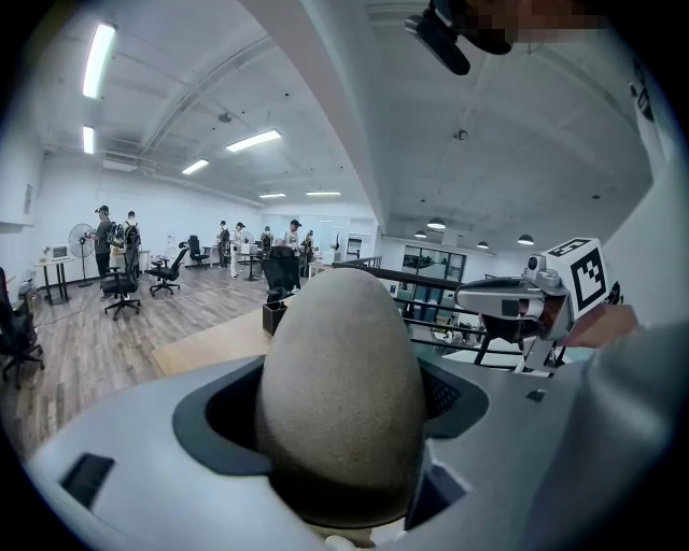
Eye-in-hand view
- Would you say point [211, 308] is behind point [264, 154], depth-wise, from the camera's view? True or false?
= False
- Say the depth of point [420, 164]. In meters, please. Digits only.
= 2.98
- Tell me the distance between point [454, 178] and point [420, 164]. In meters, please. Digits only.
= 1.09
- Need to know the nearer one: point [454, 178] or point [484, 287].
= point [484, 287]
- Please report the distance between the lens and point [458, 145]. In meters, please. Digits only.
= 2.15
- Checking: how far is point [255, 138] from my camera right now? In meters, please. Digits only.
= 1.99
